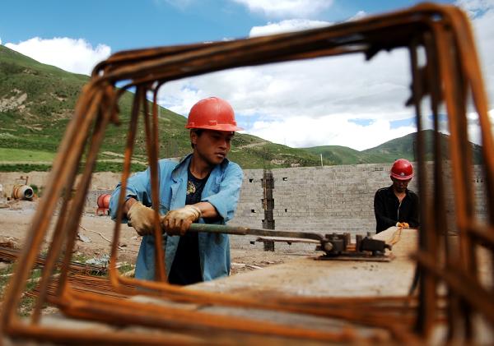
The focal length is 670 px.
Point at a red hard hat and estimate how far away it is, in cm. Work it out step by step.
Pixel: (212, 115)
Edges: (188, 113), (234, 117)
Size in pixels = sqrt((234 - 188)**2 + (117 - 113)**2) = 46 px
Real size ~ 23.5 cm
Distance from the camera = focal length * real size / size in pixels = 670 * 23.5 / 46 = 342.3 cm
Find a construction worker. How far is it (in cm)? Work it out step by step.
Pixel: (188, 200)
Edges: (169, 281), (218, 99)
Size in pixels = sqrt((218 - 169)**2 + (281 - 99)**2) = 188 px
Real size ~ 96.7 cm
Distance from the camera = focal length * real size / size in pixels = 670 * 96.7 / 188 = 344.6 cm
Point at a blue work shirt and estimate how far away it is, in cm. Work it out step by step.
Pixel: (174, 200)
Edges: (136, 277), (231, 162)
Size in pixels = sqrt((231 - 136)**2 + (277 - 162)**2) = 149 px
Real size ~ 75.4 cm
Distance from the camera = focal length * real size / size in pixels = 670 * 75.4 / 149 = 339.0 cm
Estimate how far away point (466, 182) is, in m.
1.941
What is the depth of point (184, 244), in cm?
341.5
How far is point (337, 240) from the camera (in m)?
3.038
